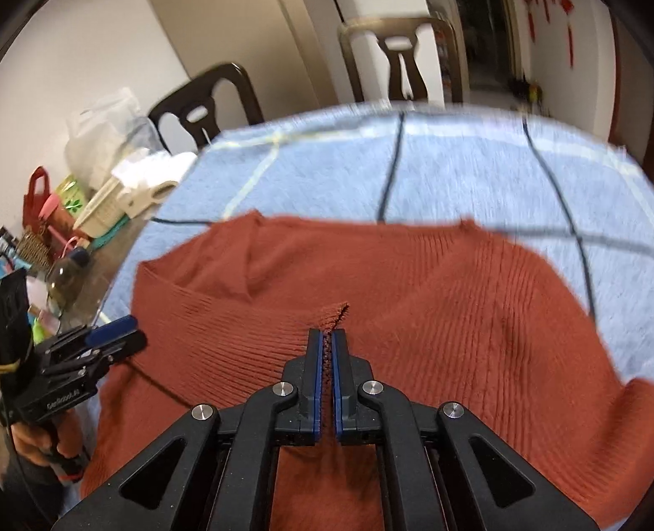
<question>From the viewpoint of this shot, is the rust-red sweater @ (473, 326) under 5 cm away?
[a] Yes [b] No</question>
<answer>b</answer>
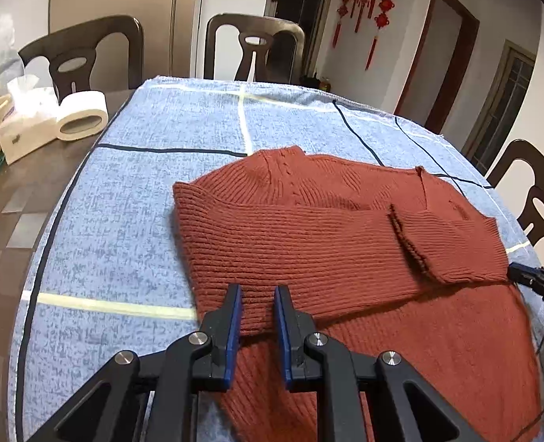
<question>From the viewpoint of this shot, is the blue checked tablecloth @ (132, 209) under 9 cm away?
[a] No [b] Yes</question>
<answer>a</answer>
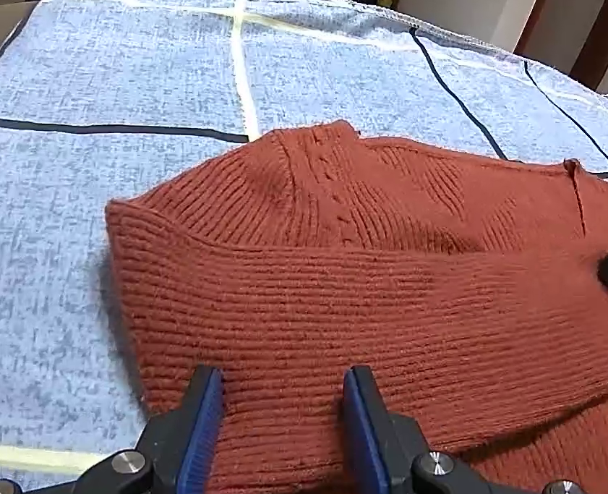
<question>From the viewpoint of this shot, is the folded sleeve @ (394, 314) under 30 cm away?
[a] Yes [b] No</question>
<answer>a</answer>
